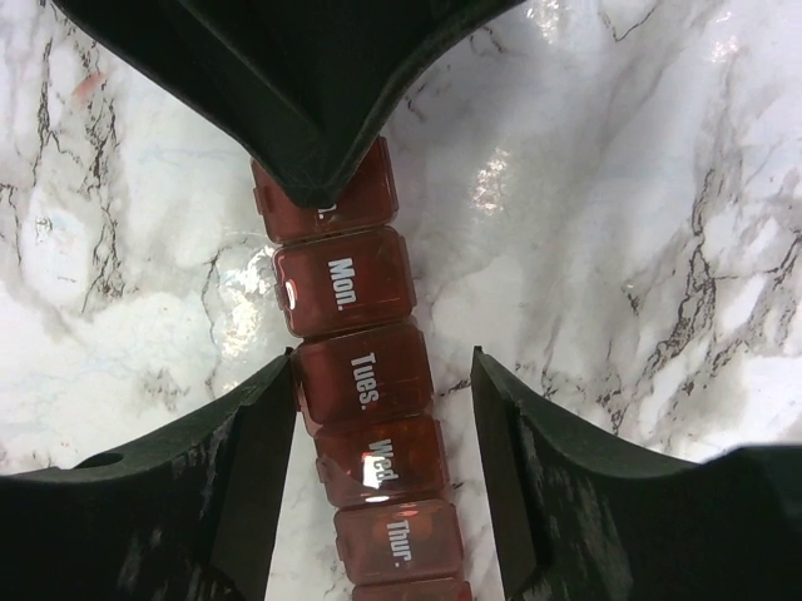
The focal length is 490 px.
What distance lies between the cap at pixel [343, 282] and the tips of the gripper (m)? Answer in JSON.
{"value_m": 0.03}

